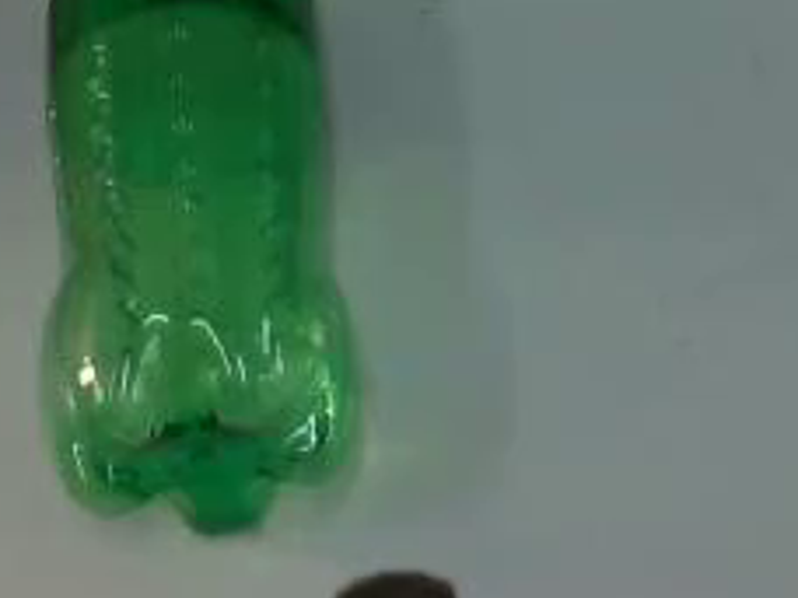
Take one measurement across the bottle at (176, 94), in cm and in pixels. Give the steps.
Actual size ~ 5.7 cm
Opposite edges: (50, 94), (323, 94)
Apparent size = 323 - 50 = 273 px
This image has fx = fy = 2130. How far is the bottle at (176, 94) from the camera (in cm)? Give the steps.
Depth = focal length * actual size / apparent size = 2130 * 5.7 / 273 = 44.5 cm
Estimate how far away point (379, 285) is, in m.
0.48
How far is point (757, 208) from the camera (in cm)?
48.8
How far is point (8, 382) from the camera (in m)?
0.46
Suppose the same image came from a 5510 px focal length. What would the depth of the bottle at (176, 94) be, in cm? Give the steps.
Depth = focal length * actual size / apparent size = 5510 * 5.7 / 273 = 115.0 cm
